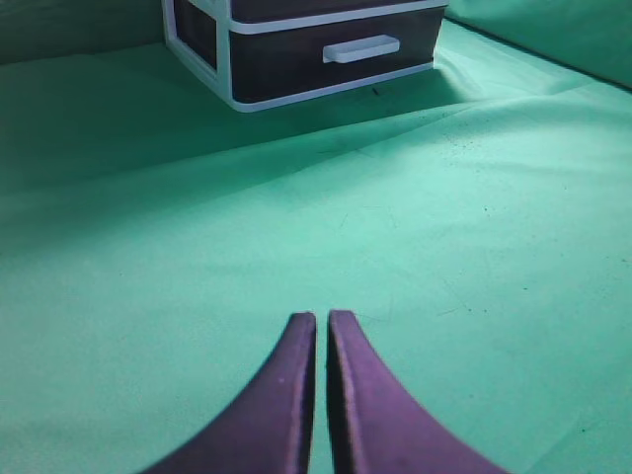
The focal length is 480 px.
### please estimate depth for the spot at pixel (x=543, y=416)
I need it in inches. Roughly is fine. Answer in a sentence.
In this image, the depth of the spot at pixel (x=543, y=416) is roughly 12 inches.

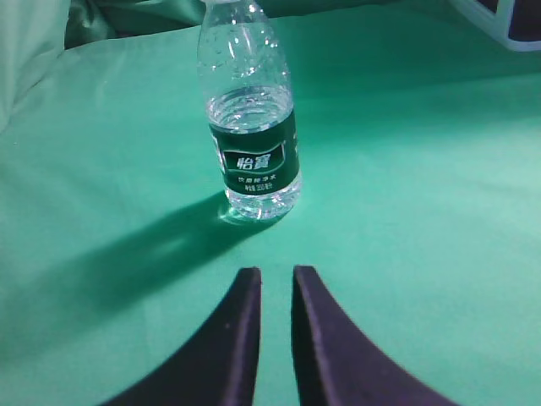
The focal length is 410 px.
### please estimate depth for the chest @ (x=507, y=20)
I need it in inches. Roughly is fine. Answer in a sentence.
In this image, the depth of the chest @ (x=507, y=20) is roughly 20 inches.

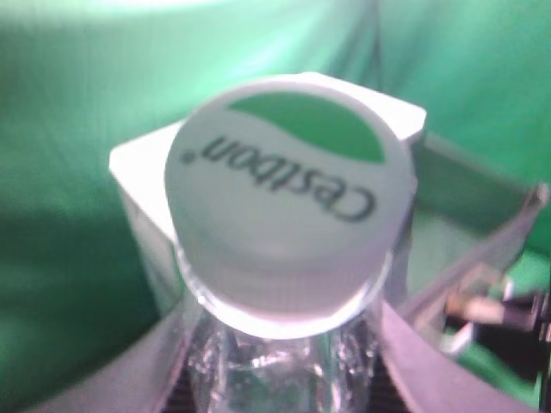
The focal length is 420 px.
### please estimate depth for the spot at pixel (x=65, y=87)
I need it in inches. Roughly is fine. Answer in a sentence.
In this image, the depth of the spot at pixel (x=65, y=87) is roughly 19 inches.

